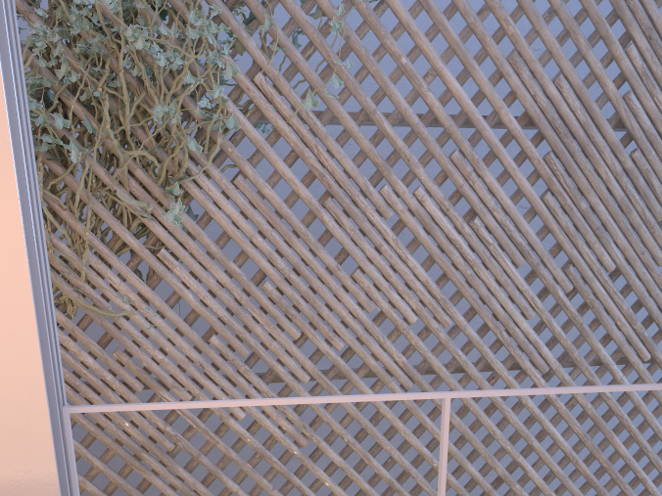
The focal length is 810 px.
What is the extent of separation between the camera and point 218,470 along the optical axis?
106 inches

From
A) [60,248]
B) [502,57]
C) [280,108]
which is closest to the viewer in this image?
[60,248]

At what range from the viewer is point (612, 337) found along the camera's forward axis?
3129mm

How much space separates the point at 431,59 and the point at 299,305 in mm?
811

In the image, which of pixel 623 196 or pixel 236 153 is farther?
pixel 623 196

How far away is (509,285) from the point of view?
118 inches

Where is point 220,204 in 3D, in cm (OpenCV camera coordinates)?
(-34, -12, 272)

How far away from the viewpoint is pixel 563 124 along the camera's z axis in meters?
3.05

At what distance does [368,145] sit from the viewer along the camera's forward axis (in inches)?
112

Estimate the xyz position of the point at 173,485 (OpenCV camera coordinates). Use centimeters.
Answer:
(-53, 74, 265)

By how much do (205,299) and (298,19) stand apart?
2.66 feet

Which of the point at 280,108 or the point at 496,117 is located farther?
the point at 496,117

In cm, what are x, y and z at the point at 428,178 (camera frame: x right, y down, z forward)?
(31, -20, 291)

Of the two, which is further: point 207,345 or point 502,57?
point 502,57

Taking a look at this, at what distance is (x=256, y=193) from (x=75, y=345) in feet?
2.37

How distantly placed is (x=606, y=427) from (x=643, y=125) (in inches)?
39.2

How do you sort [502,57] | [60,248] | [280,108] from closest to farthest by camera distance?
[60,248]
[280,108]
[502,57]

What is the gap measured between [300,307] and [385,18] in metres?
1.82

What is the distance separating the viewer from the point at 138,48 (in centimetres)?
250

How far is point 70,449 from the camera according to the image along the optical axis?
1.15 metres

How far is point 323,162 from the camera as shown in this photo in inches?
111

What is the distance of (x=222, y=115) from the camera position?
8.95 feet

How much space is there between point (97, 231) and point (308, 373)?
32.0 inches
